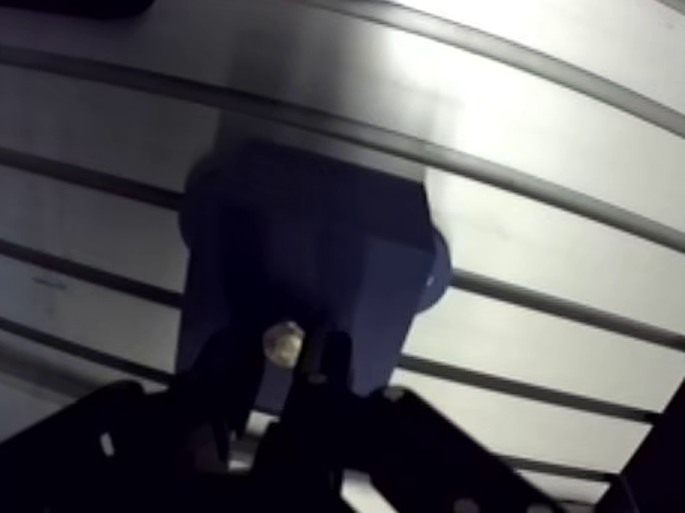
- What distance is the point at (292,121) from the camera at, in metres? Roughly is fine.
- 0.23 m
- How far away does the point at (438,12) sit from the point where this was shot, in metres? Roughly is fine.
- 0.20 m
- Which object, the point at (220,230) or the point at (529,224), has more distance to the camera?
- The point at (529,224)
